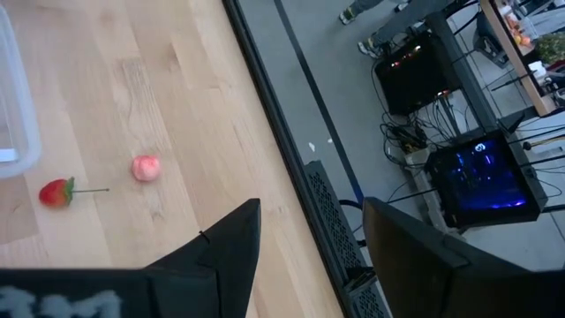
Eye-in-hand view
Measure the sideways offset of the small pink fruit at (x=146, y=166) from the jaws. Measure in cm.
Left 15.8 centimetres
my fingertips and the container at (x=20, y=141): how far apart (cm)?
About 26.1 centimetres
how far forward must the claw go to be level with the small pink fruit at (x=146, y=166)
Measure in cm.
About 19.0 centimetres
